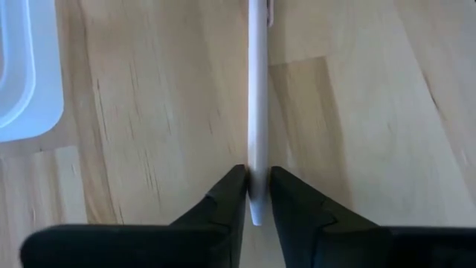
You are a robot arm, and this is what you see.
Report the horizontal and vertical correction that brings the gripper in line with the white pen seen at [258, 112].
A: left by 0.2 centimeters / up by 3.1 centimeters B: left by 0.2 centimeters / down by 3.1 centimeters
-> A
